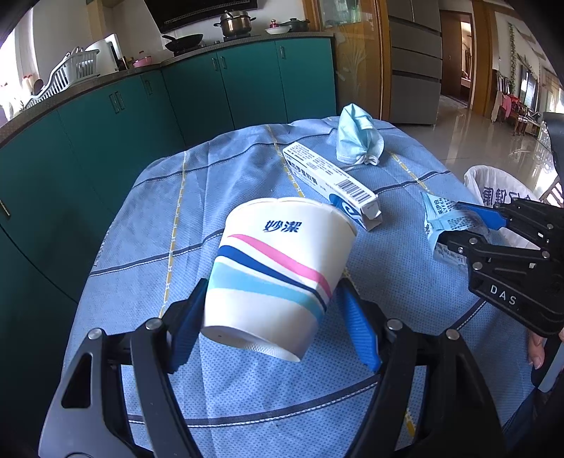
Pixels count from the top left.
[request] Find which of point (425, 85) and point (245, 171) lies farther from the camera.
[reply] point (425, 85)
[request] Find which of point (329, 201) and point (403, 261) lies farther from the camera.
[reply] point (329, 201)
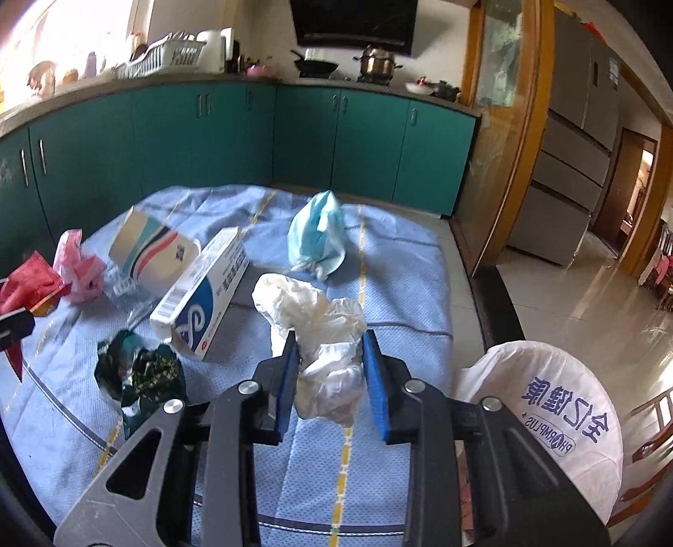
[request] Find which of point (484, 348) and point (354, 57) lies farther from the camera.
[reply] point (354, 57)
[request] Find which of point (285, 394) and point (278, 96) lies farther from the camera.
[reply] point (278, 96)
